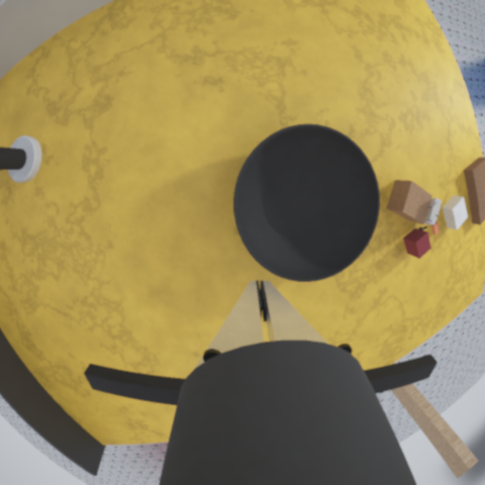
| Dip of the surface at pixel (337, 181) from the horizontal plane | 29° |
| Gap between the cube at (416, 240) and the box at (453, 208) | 11.1 cm |
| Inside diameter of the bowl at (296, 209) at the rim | 22.7 cm |
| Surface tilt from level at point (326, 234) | 28° |
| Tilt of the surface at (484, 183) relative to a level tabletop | 0° |
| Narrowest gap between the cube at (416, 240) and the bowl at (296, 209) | 14.5 cm |
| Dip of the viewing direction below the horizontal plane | 75° |
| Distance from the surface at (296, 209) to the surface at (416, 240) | 26.9 cm |
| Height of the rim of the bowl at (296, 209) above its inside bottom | 6.5 cm |
